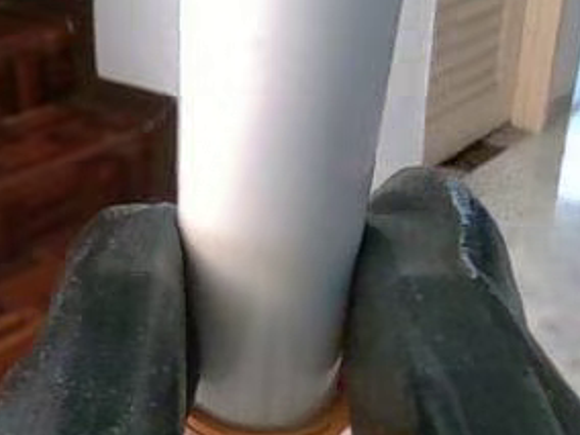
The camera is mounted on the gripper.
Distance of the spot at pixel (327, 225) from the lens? 0.083 m
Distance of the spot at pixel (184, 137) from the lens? 0.083 m
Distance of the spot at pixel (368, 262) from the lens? 0.088 m
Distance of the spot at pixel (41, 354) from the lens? 0.071 m
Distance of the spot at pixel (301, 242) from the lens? 0.083 m
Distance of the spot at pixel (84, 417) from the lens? 0.061 m
